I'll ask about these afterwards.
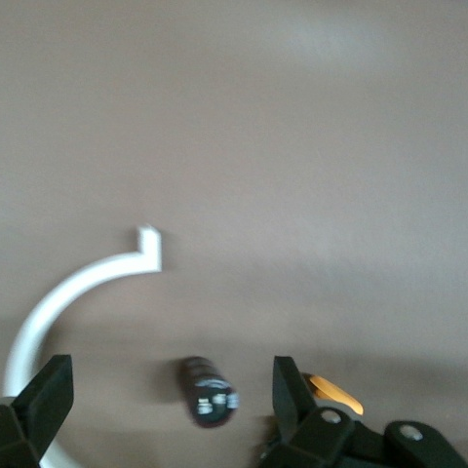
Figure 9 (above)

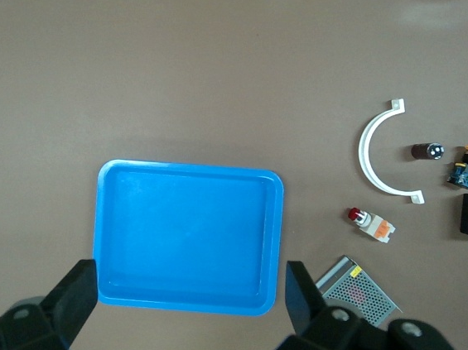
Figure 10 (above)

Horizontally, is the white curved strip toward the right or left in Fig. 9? left
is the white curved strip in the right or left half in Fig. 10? right
